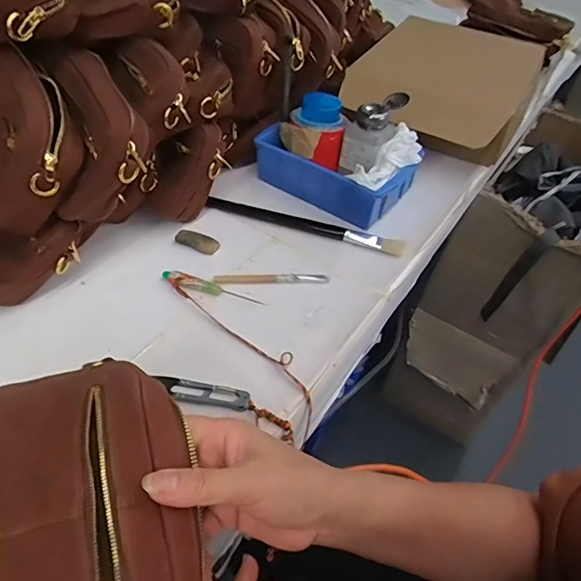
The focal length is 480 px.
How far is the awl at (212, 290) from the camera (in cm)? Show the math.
Opposite edges: (162, 273), (263, 305)
Physical size ≈ 11.4 cm
Apparent size = √((263 - 162)² + (305 - 273)²) = 106 px
Depth = focal length · physical size / apparent size = 480 · 11.4 / 106 = 51.6 cm
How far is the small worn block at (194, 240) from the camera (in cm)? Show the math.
Opposite edges: (177, 233), (218, 249)
Physical size ≈ 5.3 cm
Apparent size = √((218 - 177)² + (249 - 233)²) = 44 px
Depth = focal length · physical size / apparent size = 480 · 5.3 / 44 = 57.8 cm
